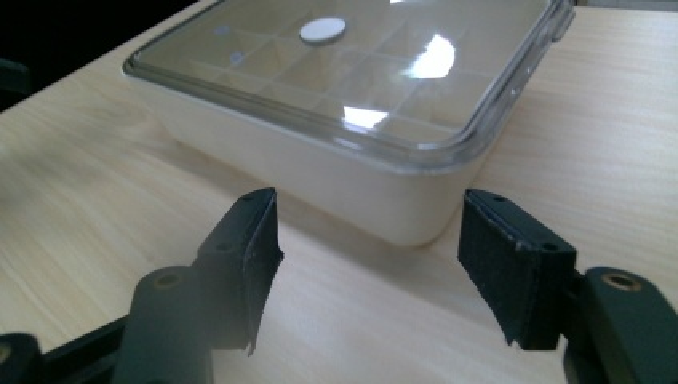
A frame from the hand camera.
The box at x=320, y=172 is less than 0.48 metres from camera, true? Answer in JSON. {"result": true}
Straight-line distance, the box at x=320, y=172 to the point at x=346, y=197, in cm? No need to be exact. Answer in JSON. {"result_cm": 2}
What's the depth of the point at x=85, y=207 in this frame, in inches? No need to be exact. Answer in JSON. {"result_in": 12}
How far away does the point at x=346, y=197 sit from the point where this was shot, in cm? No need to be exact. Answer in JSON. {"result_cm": 20}
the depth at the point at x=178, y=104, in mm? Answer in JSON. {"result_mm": 255}
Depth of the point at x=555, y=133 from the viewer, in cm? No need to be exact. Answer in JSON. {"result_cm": 26}
